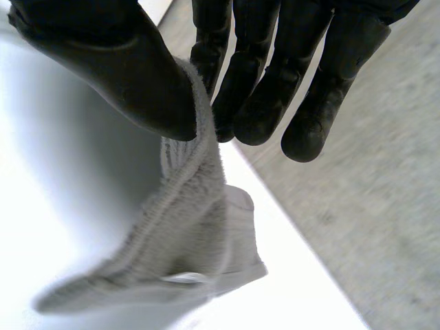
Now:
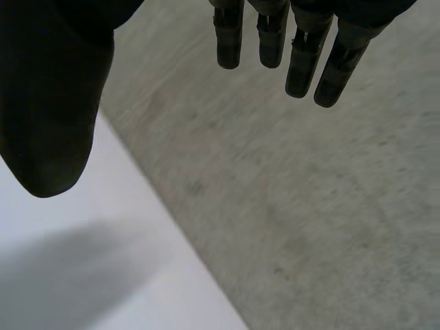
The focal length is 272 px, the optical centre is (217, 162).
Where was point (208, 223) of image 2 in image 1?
[340, 248]
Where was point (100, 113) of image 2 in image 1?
[241, 155]
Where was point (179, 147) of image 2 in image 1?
[309, 182]
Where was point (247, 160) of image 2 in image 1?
[375, 194]
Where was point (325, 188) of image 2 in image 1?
out of view
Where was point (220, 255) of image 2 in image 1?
[352, 278]
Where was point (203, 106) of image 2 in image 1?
[330, 146]
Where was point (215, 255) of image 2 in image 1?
[348, 277]
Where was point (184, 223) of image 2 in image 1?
[317, 247]
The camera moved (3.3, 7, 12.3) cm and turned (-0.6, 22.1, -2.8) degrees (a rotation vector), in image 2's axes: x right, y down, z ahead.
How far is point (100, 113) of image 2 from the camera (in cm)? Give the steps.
Match in image 1: (241, 155)
Lens distortion: small
Without the rotation = (241, 155) rotated by (0.6, -22.1, 2.8) degrees = (134, 150)
Disparity in y = 150 - 113 = 37 px
Pixels from centre = 150 - 162 = -12 px
Depth = (focal length * move down - pixels from centre * move ahead) / disparity = (272 * 7 - (-12) * 12.3) / 37 = (1904 - (-147.6)) / 37 = 2051.6 / 37 = 55.4 cm
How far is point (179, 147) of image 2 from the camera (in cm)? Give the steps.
Match in image 1: (309, 182)
Lens distortion: small
Without the rotation = (309, 182) rotated by (0.6, -22.1, 2.8) degrees = (200, 180)
Disparity in y = 180 - 147 = 33 px
Pixels from centre = 180 - 162 = 18 px
Depth = (focal length * move down - pixels from centre * move ahead) / disparity = (272 * 7 - 18 * 12.3) / 33 = (1904 - 221.4) / 33 = 1682.6 / 33 = 51.0 cm
